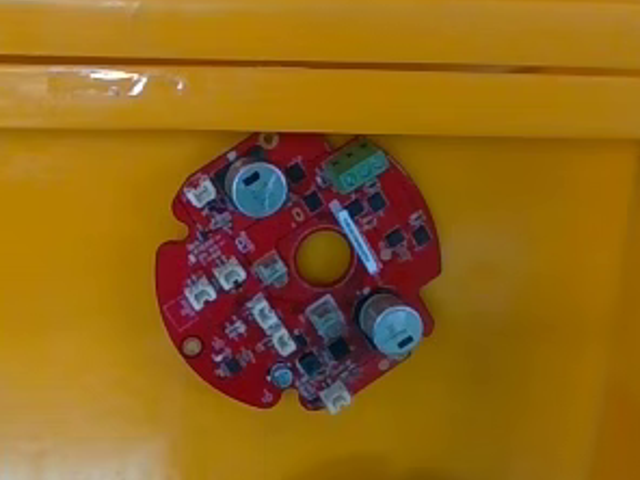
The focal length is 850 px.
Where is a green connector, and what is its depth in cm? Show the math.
Location: (355, 165)
Opposite edges: (329, 180), (381, 149)
Span in the image = √((381 - 329)² + (180 - 149)²) = 61 px
True span ≈ 1.8 cm
Depth = focal length × true span / span in the image = 850 × 1.8 / 61 = 25.1 cm
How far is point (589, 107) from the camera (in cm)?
20.0
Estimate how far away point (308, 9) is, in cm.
19.2
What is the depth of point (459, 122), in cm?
20.0
